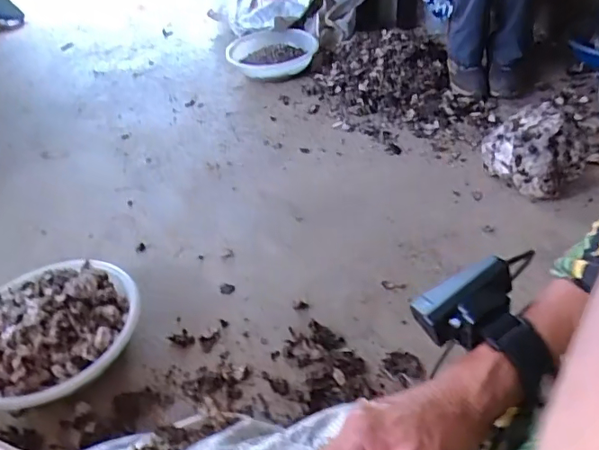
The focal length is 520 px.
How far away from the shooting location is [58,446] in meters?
0.805

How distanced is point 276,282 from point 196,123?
716 mm

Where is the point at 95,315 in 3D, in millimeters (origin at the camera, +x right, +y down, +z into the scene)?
(-362, 161, 918)

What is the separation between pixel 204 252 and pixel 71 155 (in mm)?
572

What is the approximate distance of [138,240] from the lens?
117.0 centimetres

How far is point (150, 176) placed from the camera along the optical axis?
4.471 ft

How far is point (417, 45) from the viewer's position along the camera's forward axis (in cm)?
161.9

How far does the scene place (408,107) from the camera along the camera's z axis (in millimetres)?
1470

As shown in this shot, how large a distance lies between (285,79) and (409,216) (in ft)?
2.498

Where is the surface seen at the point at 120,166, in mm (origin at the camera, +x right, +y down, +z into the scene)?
(-481, -156, 1391)

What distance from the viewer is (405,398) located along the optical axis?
318mm

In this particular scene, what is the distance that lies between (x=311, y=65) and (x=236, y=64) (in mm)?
252

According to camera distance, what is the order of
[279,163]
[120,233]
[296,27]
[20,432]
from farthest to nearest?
[296,27] > [279,163] > [120,233] > [20,432]

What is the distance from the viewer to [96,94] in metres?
1.715

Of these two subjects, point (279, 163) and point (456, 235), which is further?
point (279, 163)

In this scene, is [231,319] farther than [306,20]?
No

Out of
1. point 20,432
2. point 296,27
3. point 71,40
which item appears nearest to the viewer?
point 20,432

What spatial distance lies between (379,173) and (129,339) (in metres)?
0.706

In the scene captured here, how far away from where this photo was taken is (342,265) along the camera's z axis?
104.4 cm

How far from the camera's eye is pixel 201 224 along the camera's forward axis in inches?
46.54

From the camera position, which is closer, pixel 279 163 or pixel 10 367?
pixel 10 367

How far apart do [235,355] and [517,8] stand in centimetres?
136.4

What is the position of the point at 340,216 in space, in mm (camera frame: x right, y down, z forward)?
(93, -19, 1173)
